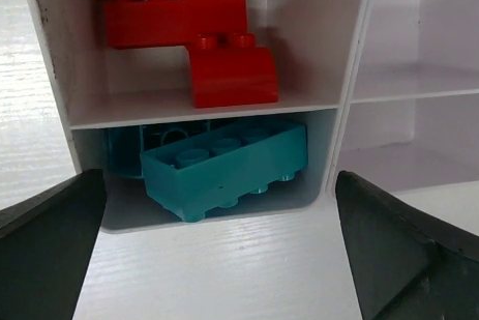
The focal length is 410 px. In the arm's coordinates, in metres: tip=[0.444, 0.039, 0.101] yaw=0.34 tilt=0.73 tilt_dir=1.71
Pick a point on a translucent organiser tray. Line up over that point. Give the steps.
Translucent organiser tray: at (401, 1)
Where the gripper would land: (217, 178)
Error right in the image ≈ 0.119 m
Error up in the image ≈ 0.079 m
Image right, in the arm's axes = (cos(yaw), sin(yaw)) = (cos(0.34), sin(0.34)) = (0.943, 0.333)
Image up, in the arm's axes = (-sin(yaw), cos(yaw)) = (-0.333, 0.943)
Move = error right · image right + error up · image up = 0.119 · (0.943, 0.333) + 0.079 · (-0.333, 0.943) = (0.086, 0.114) m
Goal = tip + move = (0.444, 0.039) + (0.086, 0.114) = (0.530, 0.153) m
Distance to move = √(0.086² + 0.114²) = 0.143 m
Lined up already (within 0.02 m)? 0.143 ≥ 0.02, so no
